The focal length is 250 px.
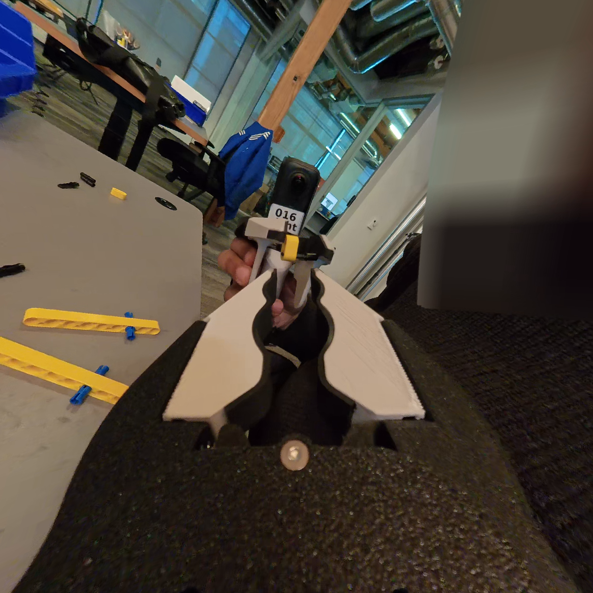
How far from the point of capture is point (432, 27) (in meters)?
2.25

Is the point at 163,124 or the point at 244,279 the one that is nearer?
the point at 244,279

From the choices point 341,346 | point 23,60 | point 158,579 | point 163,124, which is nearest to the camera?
point 158,579

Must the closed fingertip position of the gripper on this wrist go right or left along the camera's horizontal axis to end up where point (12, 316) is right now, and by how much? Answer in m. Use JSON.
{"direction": "left", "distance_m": 0.160}

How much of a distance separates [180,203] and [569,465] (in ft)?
1.78

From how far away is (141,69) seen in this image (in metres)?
1.13

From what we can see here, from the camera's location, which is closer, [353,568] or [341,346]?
[353,568]

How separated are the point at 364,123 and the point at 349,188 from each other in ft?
3.47

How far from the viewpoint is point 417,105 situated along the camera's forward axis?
9.402 ft

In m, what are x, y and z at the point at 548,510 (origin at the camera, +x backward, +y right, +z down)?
(-0.112, 0.114, 0.097)

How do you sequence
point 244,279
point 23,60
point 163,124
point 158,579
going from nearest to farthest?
point 158,579
point 244,279
point 23,60
point 163,124

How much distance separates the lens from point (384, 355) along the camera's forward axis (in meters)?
0.08

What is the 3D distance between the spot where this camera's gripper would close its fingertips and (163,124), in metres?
1.55

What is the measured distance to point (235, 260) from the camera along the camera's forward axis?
229 millimetres

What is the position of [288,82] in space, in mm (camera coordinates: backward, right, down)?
(-2230, -68, -1920)

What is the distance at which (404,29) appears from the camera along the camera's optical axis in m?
2.48

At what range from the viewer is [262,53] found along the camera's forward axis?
4995 millimetres

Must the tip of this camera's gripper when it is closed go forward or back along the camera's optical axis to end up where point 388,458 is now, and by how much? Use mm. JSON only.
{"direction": "back", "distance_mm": 101}

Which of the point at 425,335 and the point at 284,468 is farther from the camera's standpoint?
the point at 425,335

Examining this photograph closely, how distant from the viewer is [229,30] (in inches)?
195.74

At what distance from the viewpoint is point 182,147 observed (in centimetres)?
196.7

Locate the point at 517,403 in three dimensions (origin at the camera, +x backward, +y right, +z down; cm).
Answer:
(-14.4, 12.8, 6.2)

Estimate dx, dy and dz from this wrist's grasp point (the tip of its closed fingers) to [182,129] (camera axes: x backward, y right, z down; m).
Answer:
(-1.123, -0.582, -0.843)

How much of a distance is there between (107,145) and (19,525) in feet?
5.61

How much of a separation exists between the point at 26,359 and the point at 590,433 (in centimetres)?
27.7

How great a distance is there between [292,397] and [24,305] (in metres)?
0.21

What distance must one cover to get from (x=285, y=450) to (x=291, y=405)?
204 mm
